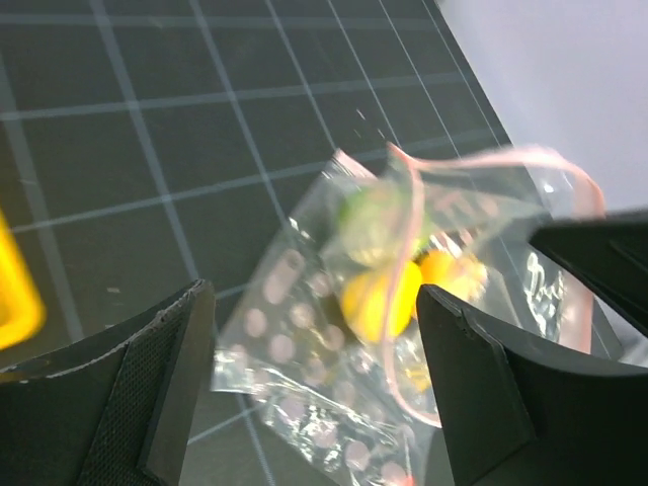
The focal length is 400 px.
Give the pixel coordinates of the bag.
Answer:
(425, 253)

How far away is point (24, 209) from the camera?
1.095ft

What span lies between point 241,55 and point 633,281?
1.523ft

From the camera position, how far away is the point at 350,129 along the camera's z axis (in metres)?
0.521

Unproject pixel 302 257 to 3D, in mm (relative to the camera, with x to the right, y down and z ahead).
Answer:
(-25, 13, 429)

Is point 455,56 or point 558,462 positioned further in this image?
point 455,56

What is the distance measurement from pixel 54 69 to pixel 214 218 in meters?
0.211

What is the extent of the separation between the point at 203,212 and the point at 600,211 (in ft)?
1.083

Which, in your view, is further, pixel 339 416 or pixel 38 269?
pixel 339 416

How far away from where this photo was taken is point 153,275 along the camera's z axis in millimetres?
359

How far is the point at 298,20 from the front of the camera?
21.55 inches

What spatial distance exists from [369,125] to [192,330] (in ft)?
1.521

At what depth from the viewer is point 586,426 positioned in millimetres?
58

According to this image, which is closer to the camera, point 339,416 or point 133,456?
point 133,456

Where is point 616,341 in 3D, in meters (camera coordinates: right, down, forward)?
(0.454, 0.151, 0.613)

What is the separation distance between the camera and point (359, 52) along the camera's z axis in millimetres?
580

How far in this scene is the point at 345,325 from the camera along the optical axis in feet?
1.389

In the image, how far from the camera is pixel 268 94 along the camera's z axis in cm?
48.3
